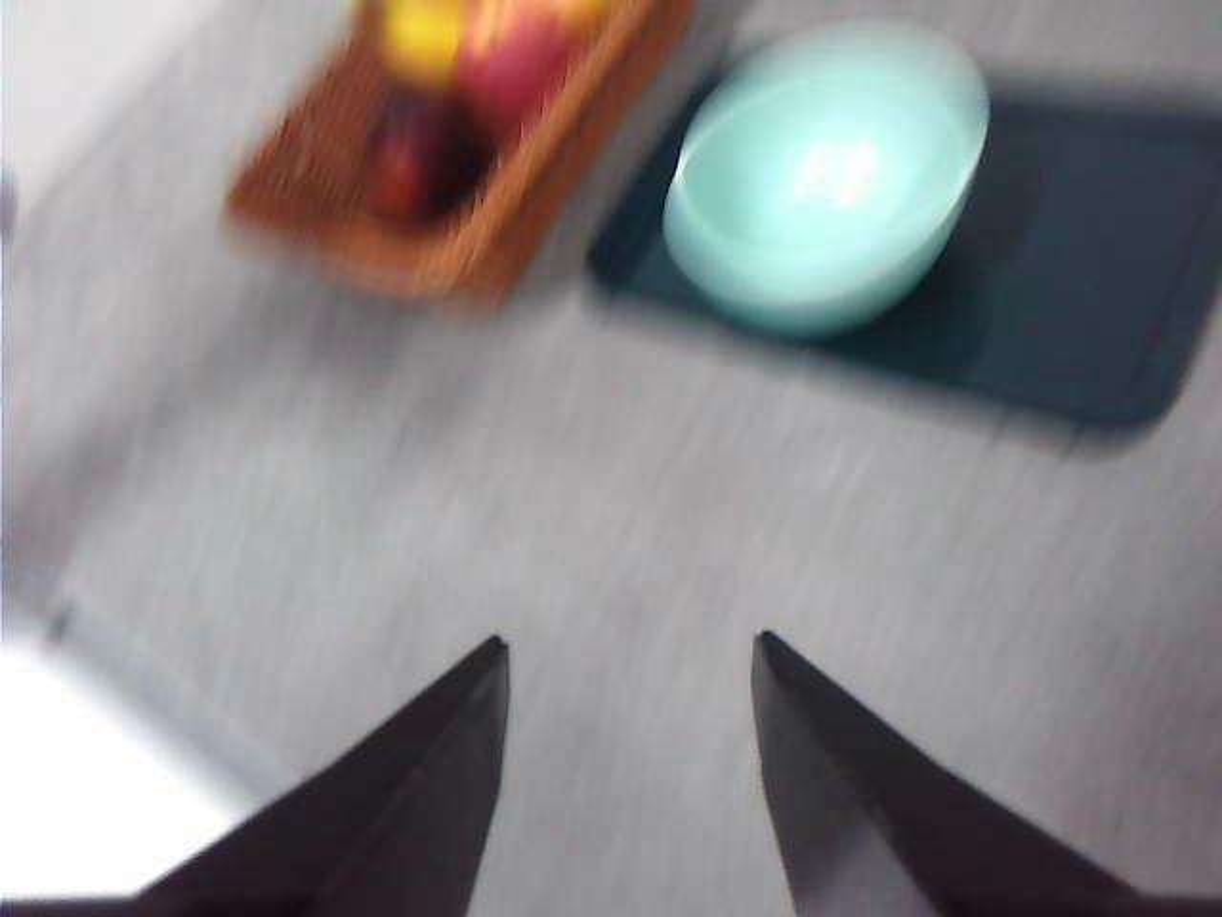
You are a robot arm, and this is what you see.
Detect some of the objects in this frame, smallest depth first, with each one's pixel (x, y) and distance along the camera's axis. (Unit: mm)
1. black tray: [1075, 281], 342 mm
2. light green bowl: [825, 176], 403 mm
3. red apple: [512, 54], 437 mm
4. red apple: [426, 153], 462 mm
5. brown wooden tray: [302, 188], 507 mm

